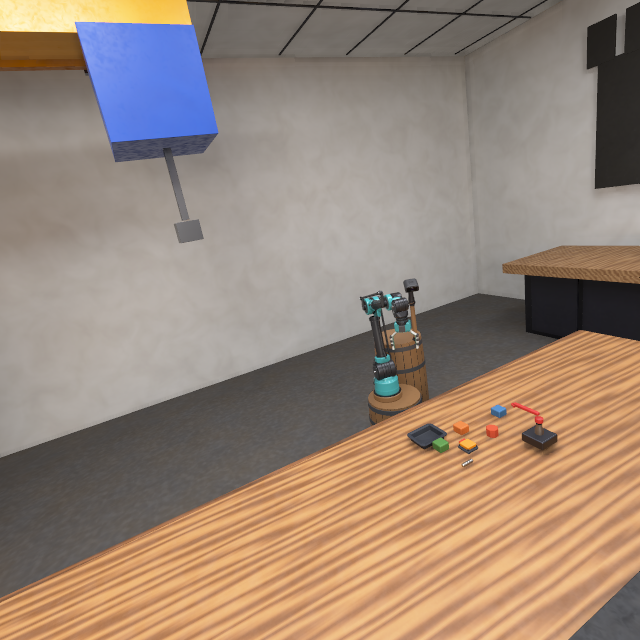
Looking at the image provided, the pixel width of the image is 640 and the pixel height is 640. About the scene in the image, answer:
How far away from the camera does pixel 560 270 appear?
4.169m

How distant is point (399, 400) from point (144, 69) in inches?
100.33

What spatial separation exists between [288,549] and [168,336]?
3.926 meters

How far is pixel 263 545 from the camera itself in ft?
4.981

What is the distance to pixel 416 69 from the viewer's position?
18.971 feet

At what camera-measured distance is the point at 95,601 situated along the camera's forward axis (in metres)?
1.410

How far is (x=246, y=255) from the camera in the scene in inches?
202.24

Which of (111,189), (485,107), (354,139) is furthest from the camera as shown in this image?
(485,107)

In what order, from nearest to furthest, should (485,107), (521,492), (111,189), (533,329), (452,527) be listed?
(452,527) < (521,492) < (111,189) < (533,329) < (485,107)

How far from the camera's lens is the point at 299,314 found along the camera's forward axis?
564.4cm

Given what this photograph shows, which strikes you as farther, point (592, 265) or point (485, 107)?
point (485, 107)

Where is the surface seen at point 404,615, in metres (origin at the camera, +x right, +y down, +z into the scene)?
(0.263, 0.921, 1.172)

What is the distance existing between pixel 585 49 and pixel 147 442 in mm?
6970

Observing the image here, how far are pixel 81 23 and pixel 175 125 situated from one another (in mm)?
631

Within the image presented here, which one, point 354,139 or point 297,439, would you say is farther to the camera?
point 354,139

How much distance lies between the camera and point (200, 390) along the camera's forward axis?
512.5 cm

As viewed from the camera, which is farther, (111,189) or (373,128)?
(373,128)

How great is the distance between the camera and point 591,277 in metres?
3.901

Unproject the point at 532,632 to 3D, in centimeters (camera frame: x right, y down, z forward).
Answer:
(60.4, 88.9, 106.9)

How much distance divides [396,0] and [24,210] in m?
4.543

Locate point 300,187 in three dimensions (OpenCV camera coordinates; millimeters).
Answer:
(-275, -1869, 5303)

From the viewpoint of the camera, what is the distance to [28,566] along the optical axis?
8.799 ft

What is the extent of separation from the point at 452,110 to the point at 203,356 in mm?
5581
